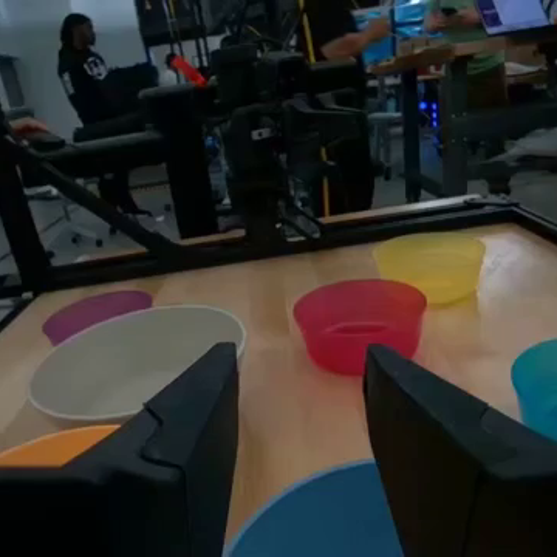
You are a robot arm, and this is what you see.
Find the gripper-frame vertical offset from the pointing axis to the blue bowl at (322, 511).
down: 12.8 centimetres
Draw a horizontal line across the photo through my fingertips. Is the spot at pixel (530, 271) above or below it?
above
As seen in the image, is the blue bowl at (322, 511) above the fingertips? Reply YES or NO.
NO
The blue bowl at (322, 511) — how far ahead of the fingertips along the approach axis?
roughly 8.6 centimetres
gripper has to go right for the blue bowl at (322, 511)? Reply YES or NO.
YES
